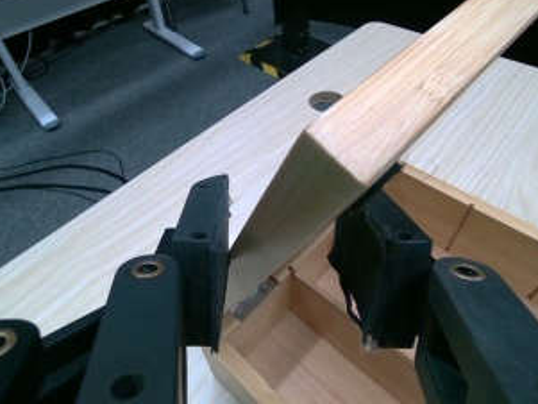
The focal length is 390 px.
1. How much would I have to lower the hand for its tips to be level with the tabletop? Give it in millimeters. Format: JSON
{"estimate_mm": 232}
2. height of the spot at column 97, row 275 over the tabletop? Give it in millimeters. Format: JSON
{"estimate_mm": 0}
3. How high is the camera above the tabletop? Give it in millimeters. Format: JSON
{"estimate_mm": 321}
